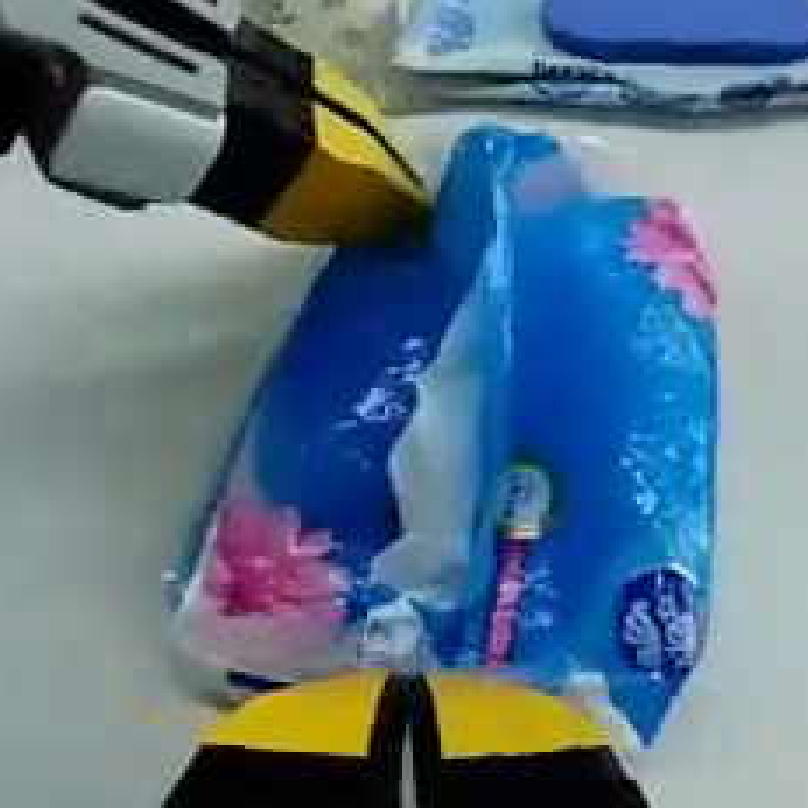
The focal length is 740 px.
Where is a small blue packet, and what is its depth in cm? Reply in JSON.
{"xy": [473, 463], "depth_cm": 14.0}
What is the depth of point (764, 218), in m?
0.195
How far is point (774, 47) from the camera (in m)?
0.225
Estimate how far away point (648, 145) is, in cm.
22.3
